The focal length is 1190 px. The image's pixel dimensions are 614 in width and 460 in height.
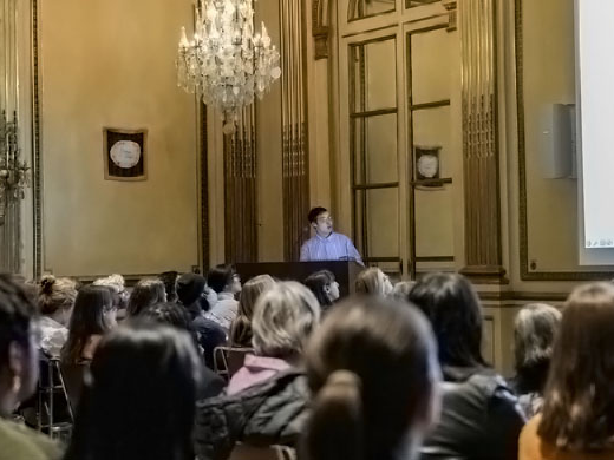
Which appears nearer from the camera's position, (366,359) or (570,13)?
(366,359)

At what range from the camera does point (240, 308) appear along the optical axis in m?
5.11

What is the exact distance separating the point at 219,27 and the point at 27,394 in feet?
21.0

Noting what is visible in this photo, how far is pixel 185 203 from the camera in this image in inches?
428

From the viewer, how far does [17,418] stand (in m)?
5.65

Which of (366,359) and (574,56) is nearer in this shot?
(366,359)

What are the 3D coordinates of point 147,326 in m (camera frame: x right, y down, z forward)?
(-0.28, 0.17, 2.08)

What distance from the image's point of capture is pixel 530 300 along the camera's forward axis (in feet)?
28.2

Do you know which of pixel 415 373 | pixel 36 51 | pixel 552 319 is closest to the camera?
pixel 415 373

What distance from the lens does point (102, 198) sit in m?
10.4

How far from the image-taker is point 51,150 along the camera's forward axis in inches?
394

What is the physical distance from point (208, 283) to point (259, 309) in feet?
13.1

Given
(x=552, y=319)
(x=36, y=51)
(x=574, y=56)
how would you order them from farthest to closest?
(x=36, y=51) → (x=574, y=56) → (x=552, y=319)

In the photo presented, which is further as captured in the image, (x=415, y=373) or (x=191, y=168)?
(x=191, y=168)

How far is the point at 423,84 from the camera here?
9.95m

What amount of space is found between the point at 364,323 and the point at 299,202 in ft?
28.5

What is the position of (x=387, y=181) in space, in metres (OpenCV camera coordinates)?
(0.69, -0.42, 10.12)

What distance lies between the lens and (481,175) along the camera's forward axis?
29.0 ft

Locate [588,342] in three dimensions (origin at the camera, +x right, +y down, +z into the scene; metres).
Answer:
(0.54, 0.22, 2.29)

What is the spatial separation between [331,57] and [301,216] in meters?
1.40

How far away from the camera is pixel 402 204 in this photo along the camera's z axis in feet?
32.6

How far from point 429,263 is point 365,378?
8293mm

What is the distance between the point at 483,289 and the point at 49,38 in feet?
13.7
